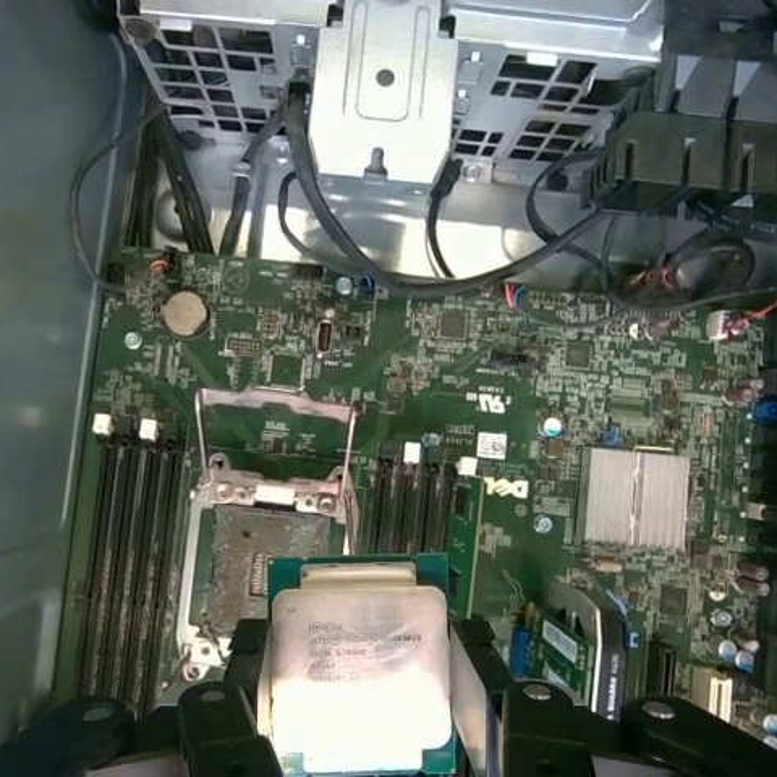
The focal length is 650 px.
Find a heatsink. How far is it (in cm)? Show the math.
Position in the image: (632, 505)
Endpoints: (581, 494), (687, 502)
Span in pixels = sqrt((687 - 581)**2 + (502 - 494)**2) = 106 px
Real span ~ 4.8 cm
Depth = focal length * real span / span in pixels = 650 * 4.8 / 106 = 29.4 cm
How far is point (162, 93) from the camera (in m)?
0.28
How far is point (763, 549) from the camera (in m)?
0.28
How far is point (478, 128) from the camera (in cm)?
28.1
